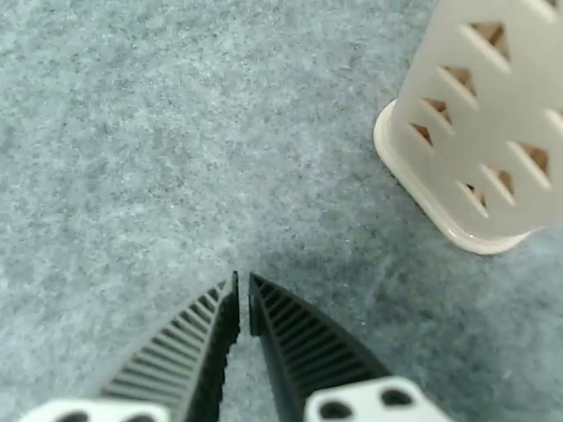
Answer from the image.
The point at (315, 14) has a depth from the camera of 20 centimeters.
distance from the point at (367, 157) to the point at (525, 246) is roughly 8 centimeters
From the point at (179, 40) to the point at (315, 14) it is 7 centimeters.
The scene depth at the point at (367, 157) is 18 centimeters.
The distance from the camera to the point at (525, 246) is 17 centimeters.
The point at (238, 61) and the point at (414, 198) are 10 centimeters apart.
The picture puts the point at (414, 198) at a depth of 17 centimeters.
